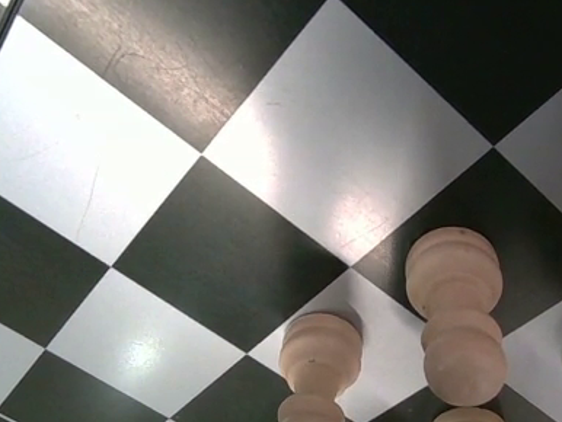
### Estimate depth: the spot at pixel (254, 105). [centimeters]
8.6cm.

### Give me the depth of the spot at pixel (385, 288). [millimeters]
100mm.

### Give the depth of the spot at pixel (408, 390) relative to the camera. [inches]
4.5in.

